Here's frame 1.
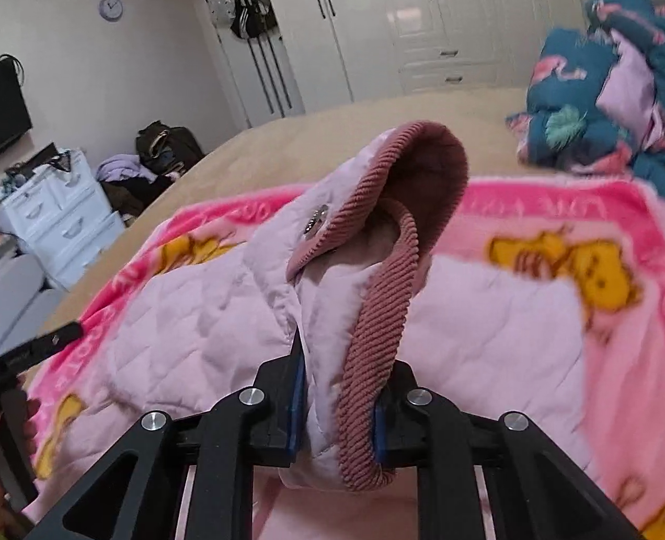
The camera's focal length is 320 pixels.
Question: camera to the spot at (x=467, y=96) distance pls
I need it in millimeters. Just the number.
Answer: 1139

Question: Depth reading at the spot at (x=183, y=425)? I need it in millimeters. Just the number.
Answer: 69

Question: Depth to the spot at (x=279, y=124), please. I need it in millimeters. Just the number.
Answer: 1451

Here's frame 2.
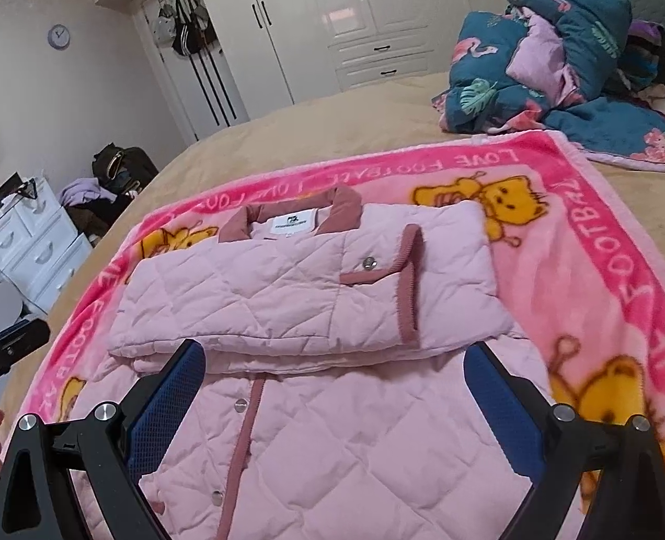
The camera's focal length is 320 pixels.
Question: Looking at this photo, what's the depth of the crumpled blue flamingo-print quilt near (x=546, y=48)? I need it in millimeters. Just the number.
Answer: 554

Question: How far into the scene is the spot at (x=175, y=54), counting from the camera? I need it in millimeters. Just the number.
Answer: 2457

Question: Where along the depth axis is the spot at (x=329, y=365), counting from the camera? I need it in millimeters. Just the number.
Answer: 288

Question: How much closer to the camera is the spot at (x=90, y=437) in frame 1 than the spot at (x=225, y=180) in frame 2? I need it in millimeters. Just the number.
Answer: 635

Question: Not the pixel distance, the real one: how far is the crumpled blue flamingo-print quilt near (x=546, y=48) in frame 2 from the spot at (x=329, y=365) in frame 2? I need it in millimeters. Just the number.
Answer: 924

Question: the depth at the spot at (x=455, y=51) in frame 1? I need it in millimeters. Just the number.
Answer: 1810

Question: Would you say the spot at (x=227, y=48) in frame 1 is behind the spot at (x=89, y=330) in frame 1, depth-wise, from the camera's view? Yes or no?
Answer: Yes

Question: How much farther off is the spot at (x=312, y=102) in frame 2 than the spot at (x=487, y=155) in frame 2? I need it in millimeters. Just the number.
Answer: 878

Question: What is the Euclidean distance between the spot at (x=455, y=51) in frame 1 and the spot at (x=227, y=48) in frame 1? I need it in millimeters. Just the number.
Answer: 2241

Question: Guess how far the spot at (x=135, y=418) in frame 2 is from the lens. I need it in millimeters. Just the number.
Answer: 66

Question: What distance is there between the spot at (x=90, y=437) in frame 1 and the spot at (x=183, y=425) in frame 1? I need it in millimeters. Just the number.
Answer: 373

